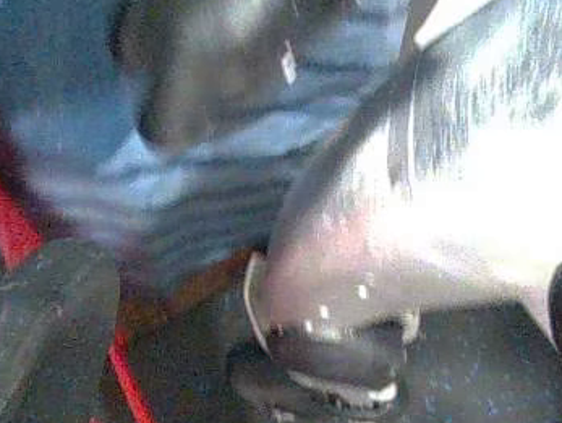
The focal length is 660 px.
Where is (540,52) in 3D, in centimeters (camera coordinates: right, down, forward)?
(6.4, -3.9, 16.4)

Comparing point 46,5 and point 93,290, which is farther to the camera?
point 46,5

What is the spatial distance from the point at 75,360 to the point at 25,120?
0.318m

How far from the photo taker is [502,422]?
26.88 inches

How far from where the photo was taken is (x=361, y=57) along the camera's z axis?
507 millimetres

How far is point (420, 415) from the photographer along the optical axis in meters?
0.679

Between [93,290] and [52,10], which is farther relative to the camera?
[52,10]

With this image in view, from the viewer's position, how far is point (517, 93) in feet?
0.555

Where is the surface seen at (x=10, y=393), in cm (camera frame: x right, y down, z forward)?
(-2.6, 1.7, 6.3)

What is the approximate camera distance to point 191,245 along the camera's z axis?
0.600 metres

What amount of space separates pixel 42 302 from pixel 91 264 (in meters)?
0.014

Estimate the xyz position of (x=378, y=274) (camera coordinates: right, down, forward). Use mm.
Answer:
(37, 24, 252)

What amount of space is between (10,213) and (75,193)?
0.058 m

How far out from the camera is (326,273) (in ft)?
0.937

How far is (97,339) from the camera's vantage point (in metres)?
0.090

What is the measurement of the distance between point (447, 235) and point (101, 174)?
0.292 metres

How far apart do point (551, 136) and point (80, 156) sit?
316mm

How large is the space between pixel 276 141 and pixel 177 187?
86 mm

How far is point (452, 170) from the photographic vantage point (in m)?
0.192

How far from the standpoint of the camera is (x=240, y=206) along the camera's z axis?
581 mm
